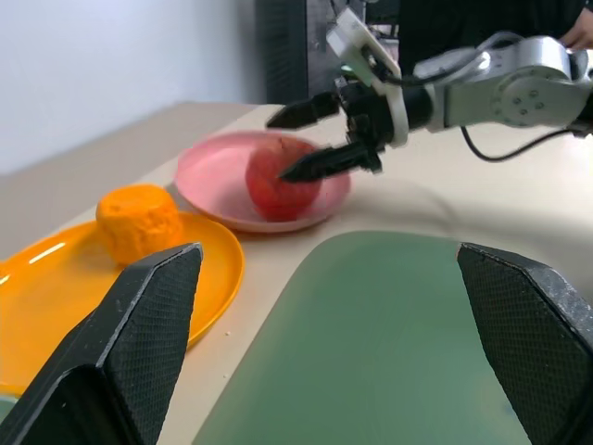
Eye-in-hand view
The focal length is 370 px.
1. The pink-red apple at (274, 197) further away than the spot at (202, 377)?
yes
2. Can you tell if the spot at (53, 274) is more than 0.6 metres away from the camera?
no
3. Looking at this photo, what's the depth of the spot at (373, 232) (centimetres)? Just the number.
34.6
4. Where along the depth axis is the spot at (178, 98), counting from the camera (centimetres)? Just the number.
81.6
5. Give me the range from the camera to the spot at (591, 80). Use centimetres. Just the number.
28.0
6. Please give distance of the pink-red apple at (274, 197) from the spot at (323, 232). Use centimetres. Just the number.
5.8
